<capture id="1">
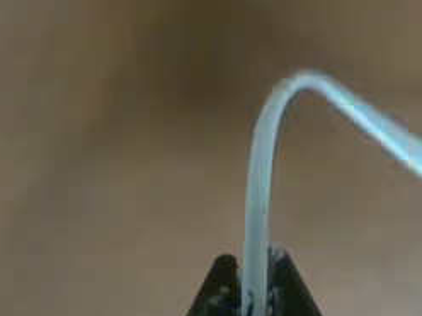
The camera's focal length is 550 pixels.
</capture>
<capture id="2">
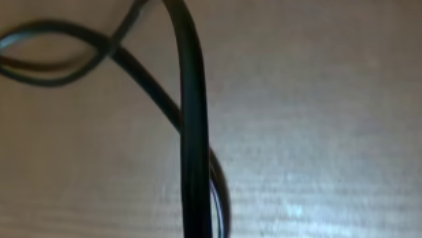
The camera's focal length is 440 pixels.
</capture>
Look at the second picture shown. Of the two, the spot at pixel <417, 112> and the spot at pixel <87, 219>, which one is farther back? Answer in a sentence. Looking at the spot at pixel <417, 112> and the spot at pixel <87, 219>, the one further back is the spot at pixel <87, 219>.
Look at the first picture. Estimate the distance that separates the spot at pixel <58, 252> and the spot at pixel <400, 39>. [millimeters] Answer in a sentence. The distance from the spot at pixel <58, 252> to the spot at pixel <400, 39> is 183 mm.
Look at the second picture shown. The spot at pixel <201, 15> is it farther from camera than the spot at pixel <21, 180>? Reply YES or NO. NO
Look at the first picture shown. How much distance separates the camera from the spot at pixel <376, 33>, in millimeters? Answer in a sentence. In camera coordinates, the spot at pixel <376, 33> has a depth of 237 mm.
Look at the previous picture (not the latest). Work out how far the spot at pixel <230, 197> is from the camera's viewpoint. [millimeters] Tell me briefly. The depth of the spot at pixel <230, 197> is 246 mm.
